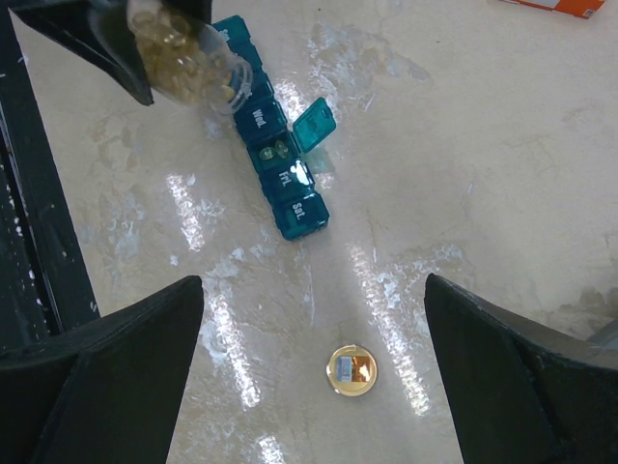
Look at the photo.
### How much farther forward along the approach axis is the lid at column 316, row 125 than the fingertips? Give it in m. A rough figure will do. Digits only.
0.17

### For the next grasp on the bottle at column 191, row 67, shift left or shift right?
left

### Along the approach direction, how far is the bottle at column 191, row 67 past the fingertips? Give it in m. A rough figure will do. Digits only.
0.13

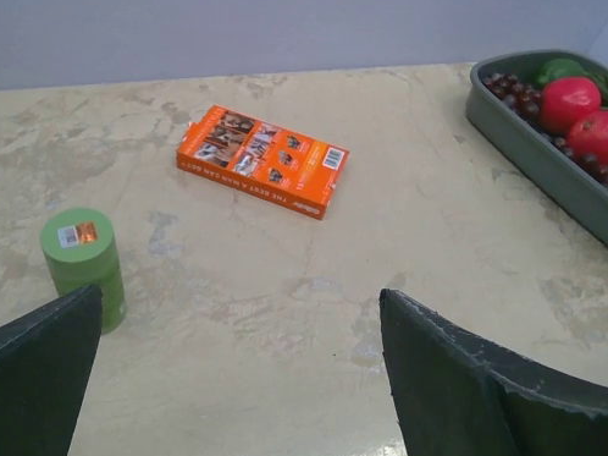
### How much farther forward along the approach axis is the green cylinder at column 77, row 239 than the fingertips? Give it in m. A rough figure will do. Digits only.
0.13

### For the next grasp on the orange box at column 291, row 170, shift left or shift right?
right

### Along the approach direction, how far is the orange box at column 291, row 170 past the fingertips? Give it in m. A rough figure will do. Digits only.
0.31

